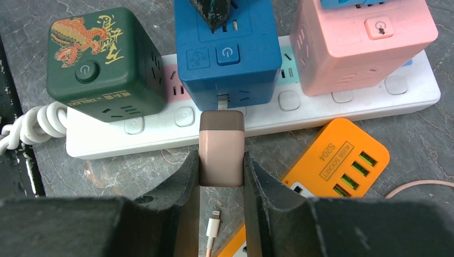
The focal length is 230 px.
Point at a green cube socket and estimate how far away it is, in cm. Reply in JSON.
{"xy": [104, 60], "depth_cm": 13.5}
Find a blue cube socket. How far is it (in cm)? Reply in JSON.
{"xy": [229, 59], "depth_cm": 12.8}
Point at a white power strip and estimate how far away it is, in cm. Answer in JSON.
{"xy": [406, 93], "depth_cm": 17.6}
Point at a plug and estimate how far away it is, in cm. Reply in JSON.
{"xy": [355, 43], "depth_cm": 12.6}
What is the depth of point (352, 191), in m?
0.162
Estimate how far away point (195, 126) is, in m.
0.184
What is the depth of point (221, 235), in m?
0.192
